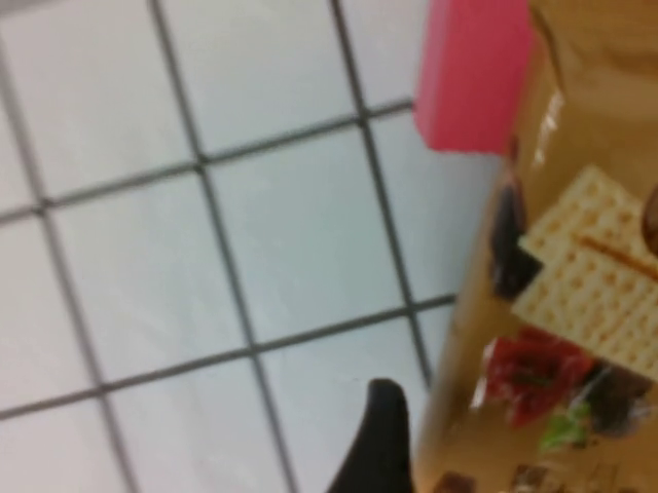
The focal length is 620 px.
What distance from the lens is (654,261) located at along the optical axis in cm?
11.1

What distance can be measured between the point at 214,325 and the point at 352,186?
5.0 centimetres

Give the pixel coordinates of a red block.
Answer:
(473, 71)

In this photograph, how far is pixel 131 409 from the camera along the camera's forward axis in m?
0.17

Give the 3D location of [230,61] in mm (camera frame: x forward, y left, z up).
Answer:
(157, 24, 50)

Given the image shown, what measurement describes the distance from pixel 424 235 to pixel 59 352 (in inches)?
3.89

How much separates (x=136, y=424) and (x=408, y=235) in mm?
87

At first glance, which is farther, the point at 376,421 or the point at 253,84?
the point at 253,84

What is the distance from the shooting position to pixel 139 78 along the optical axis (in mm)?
160

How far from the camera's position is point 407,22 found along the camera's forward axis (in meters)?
0.15

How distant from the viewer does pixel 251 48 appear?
15.4 centimetres

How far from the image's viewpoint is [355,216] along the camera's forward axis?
15.7cm

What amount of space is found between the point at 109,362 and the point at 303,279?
0.180 feet

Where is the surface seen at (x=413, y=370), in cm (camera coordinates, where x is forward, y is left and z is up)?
(16.1, -2.2, -2.9)

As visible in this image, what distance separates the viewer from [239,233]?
15.8 cm

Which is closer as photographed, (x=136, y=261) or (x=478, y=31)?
(x=478, y=31)

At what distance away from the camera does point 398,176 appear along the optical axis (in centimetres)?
15.5

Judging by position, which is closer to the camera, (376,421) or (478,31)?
(376,421)

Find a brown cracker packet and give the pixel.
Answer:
(576, 309)
